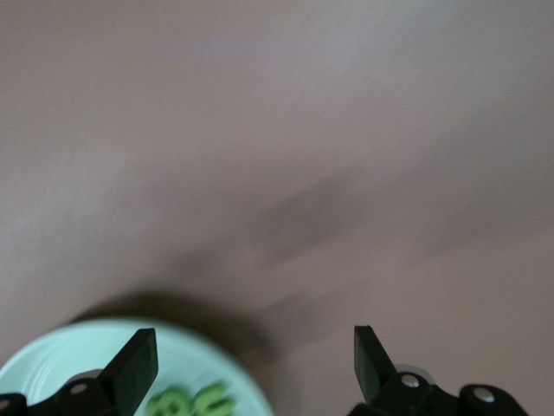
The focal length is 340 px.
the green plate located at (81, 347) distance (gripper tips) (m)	0.144
